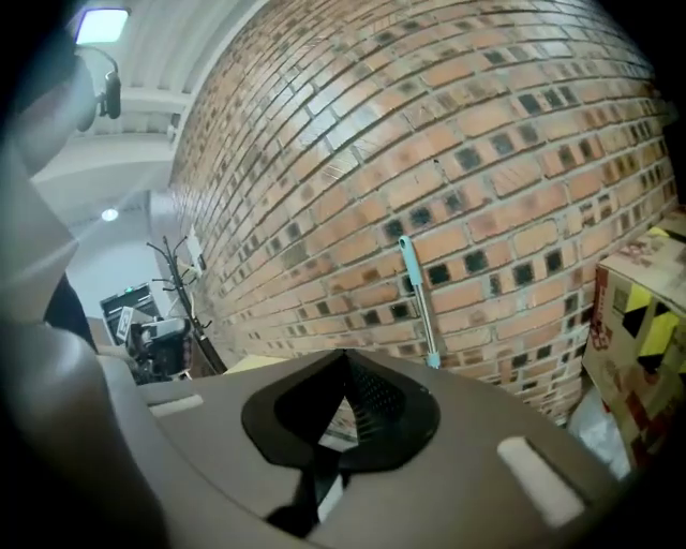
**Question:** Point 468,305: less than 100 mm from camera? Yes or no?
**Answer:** no

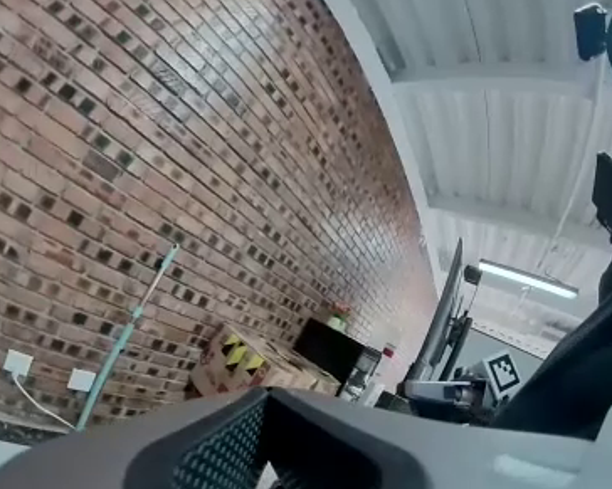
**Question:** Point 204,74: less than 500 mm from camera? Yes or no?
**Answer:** no

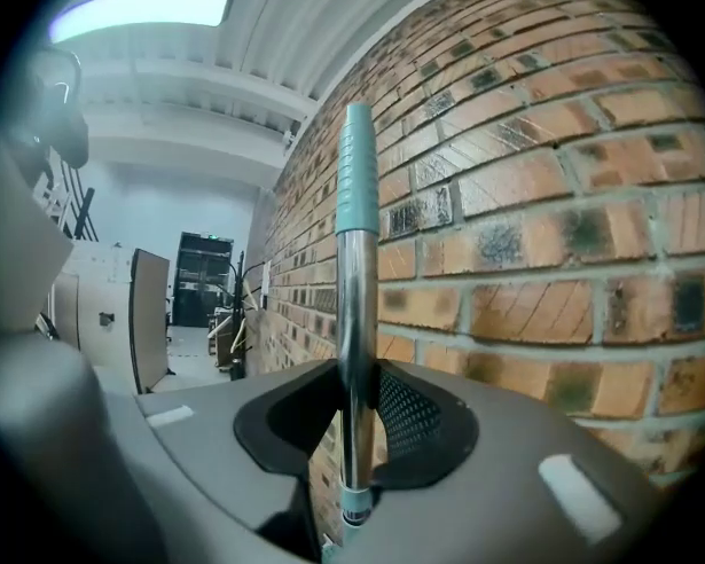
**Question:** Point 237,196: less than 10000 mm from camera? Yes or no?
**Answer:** yes

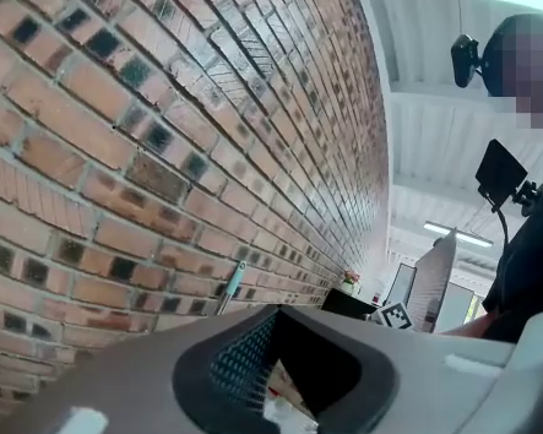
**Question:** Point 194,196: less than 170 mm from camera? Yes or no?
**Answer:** no

